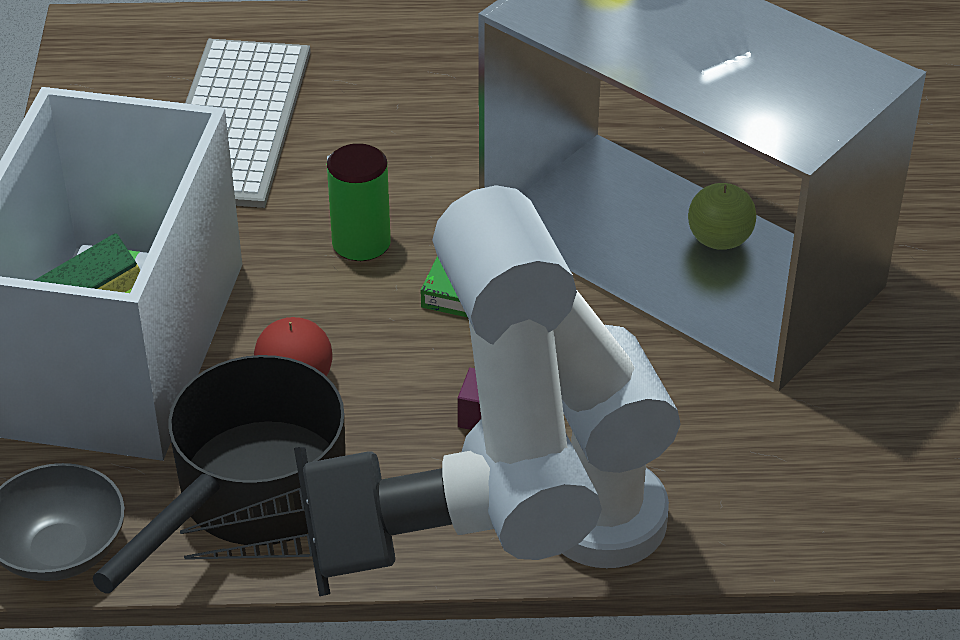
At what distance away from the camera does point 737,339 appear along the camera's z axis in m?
2.168

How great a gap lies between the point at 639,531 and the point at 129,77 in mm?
963

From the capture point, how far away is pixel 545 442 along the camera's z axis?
5.644 ft

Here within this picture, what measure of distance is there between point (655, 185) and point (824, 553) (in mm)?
559

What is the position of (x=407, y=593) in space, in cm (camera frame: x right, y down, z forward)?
(-6.9, 26.0, 193.1)

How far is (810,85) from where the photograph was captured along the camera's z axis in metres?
2.020

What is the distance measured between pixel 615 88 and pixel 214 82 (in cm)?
49.1

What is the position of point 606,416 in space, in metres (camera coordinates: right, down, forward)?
(0.113, 0.086, 1.807)

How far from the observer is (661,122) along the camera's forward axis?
96.41 inches

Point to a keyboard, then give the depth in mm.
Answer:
(251, 105), 2446 mm

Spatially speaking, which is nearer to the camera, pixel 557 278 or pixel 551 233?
pixel 557 278

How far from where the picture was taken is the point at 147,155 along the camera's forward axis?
2.165 m

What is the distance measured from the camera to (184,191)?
2.017 metres

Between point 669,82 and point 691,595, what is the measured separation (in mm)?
508

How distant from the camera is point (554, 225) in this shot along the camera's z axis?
2301 mm

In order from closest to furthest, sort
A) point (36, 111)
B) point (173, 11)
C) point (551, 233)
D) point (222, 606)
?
point (222, 606)
point (36, 111)
point (551, 233)
point (173, 11)

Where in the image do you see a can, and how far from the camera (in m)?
[359,201], 2.204 m

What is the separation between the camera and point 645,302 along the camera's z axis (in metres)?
2.209

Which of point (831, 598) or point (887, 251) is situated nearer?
point (831, 598)
